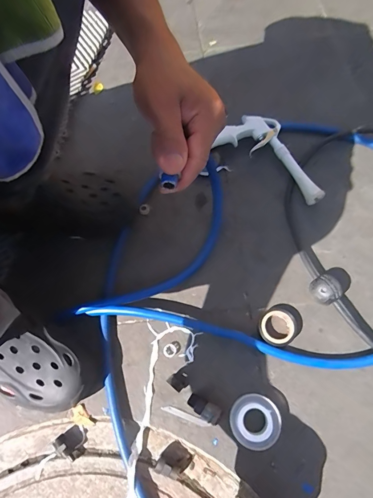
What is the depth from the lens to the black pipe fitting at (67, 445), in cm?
49.3
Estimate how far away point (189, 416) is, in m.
0.501
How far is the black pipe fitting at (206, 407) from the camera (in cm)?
49.0
